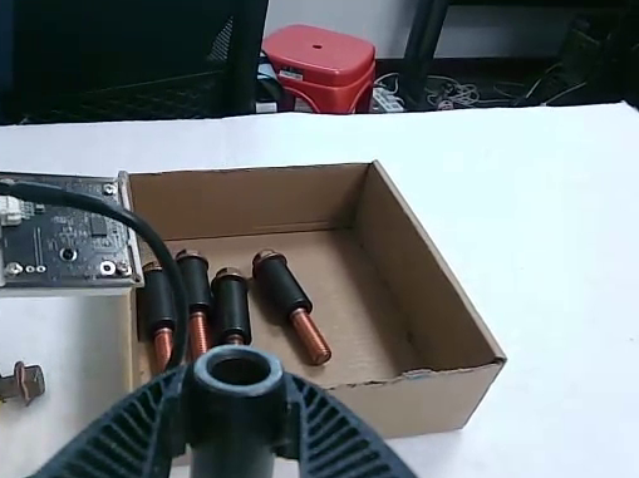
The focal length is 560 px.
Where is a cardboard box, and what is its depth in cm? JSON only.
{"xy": [322, 216], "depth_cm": 34.6}
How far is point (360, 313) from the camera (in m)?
0.306
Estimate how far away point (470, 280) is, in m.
0.337
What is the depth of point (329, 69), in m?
1.302
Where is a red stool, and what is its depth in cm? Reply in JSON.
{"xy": [324, 67], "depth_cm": 131.1}
